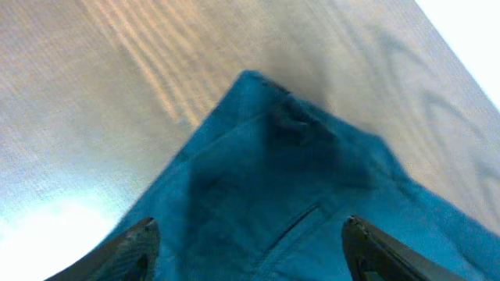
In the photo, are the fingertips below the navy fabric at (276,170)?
Yes.
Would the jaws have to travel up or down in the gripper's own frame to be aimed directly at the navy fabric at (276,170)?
The gripper should go down.
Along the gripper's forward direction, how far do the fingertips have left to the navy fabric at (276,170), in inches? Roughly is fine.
5 inches.
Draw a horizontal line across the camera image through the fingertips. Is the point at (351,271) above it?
No.
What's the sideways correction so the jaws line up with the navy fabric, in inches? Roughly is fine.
Looks like 1 inch to the right.
